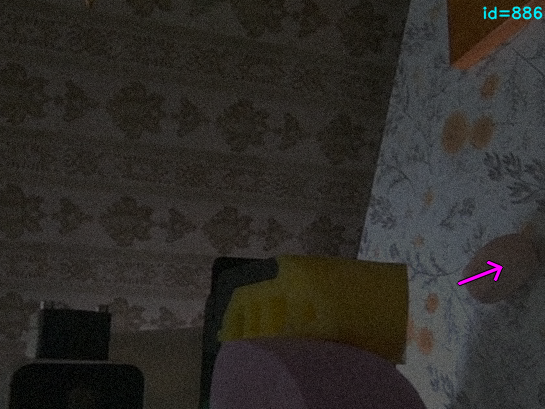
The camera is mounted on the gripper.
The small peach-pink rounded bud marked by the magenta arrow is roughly 5.3 cm across.
